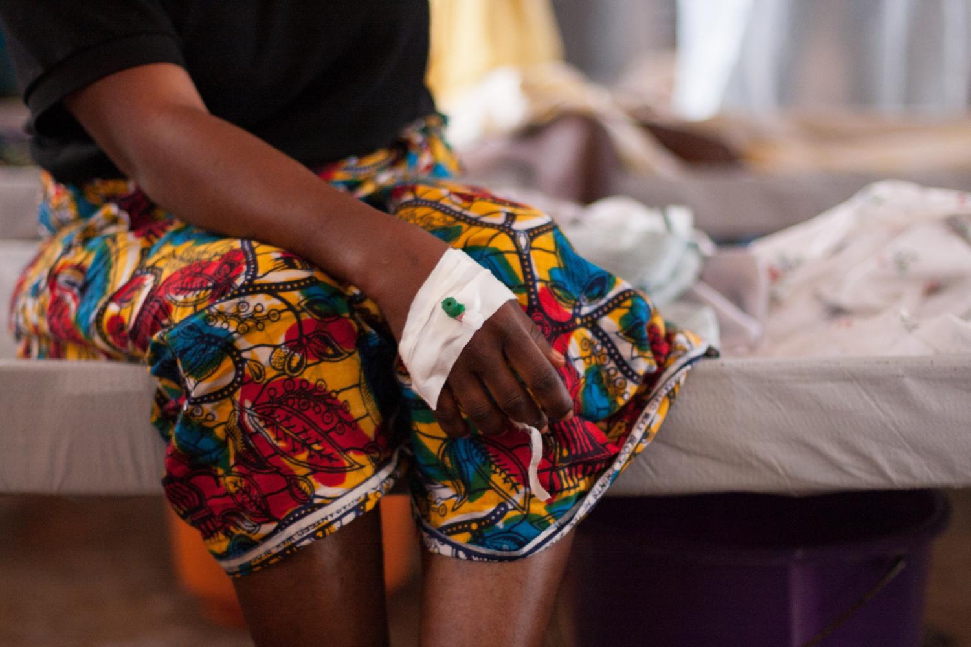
Q: Tell me the distance from the viewpoint to the orange plastic bucket near (221, 584). Report lengths in centimetres.
A: 146.9
Q: Which is closest to the camera between the spot at pixel (339, 111) and the colorful african print skirt near (333, 365)?
A: colorful african print skirt near (333, 365)
Q: If I drew a straight line from the colorful african print skirt near (333, 365) to the orange plastic bucket near (221, 584), how long would it be in centimetres?
A: 68.6
Q: Camera-to-spot at pixel (204, 516) range in centimetres?
A: 89.1
Q: Please report the distance between the lens and the spot at pixel (242, 165). Report lengths in centimetres.
A: 91.6
Q: Is the spot at pixel (592, 174) nearer than 100 cm to the camera or not?
A: No.
